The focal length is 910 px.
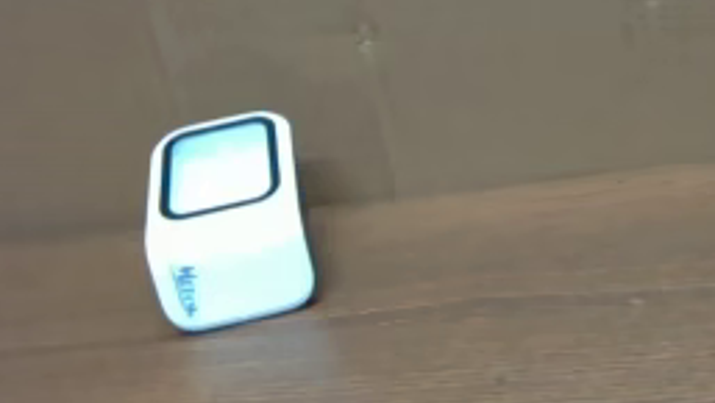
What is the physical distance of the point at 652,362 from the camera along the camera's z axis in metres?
0.414

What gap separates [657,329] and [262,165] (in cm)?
25.9

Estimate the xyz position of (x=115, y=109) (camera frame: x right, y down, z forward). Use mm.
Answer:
(-177, -68, 703)

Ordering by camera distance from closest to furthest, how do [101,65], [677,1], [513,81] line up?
[677,1]
[513,81]
[101,65]

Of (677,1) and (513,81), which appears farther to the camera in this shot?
(513,81)

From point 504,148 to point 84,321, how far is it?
11.92 inches

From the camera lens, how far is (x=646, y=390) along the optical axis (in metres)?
0.398

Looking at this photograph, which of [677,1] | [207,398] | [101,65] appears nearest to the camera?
[207,398]

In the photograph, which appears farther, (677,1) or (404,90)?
(404,90)

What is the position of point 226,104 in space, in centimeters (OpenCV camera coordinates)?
(-9.3, -7.1, 67.9)

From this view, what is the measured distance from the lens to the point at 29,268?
702 millimetres

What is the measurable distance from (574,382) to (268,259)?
199mm

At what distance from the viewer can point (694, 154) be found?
0.605 meters

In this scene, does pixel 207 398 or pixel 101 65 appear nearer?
pixel 207 398

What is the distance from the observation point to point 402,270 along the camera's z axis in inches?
22.12

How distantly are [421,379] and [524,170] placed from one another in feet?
0.787

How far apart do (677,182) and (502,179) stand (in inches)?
5.01

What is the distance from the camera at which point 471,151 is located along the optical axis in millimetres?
647

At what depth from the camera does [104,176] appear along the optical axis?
28.75 inches

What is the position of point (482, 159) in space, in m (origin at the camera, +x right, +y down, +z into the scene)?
(0.092, -0.030, 0.648)

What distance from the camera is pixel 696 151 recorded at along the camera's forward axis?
604mm

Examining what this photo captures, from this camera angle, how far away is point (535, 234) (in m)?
0.563

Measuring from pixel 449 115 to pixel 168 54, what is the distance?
207 mm
